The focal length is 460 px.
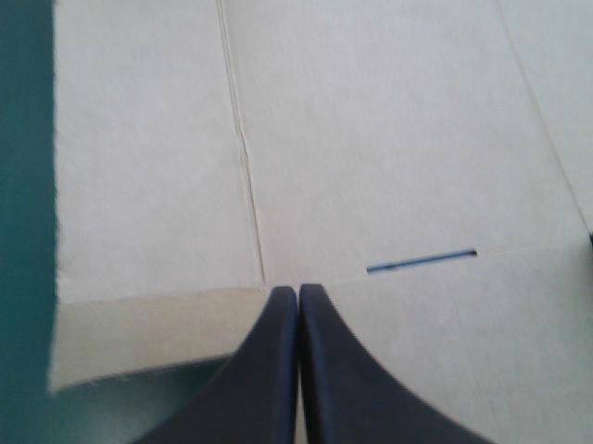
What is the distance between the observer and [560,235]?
0.249 metres

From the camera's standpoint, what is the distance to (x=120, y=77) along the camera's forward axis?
0.295m

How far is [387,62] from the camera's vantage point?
0.942 feet

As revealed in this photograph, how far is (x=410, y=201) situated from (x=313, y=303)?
17.0cm

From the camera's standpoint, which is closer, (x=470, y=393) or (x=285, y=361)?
(x=285, y=361)

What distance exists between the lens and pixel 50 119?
0.289 m

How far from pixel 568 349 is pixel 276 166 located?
0.180 metres

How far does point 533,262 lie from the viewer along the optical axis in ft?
0.804

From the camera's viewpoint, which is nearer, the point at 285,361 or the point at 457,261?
the point at 285,361

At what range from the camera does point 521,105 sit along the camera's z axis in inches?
10.75

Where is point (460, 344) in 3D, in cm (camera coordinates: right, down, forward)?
(8.5, 7.4, 23.5)

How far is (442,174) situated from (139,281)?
0.594ft

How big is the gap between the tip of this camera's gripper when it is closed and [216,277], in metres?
0.141

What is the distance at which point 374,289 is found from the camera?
0.246m

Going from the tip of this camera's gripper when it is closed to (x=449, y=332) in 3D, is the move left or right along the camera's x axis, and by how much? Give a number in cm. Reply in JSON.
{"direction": "right", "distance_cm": 7.9}

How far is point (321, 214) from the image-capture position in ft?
0.855

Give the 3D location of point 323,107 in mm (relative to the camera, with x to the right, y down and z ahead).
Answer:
(19, -56, 281)

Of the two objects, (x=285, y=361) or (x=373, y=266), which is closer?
(x=285, y=361)

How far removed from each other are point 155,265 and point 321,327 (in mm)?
185

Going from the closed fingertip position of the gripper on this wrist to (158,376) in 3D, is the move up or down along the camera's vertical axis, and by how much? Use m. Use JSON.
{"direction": "down", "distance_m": 0.061}

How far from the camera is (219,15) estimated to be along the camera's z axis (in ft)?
0.995

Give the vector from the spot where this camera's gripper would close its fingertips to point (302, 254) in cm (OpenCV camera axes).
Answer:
(0.4, -0.1, 13.4)

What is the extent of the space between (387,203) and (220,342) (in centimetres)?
11.8

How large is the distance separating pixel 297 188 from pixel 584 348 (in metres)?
0.167

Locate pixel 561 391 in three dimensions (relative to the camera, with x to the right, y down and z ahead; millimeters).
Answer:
(131, 94, 225)
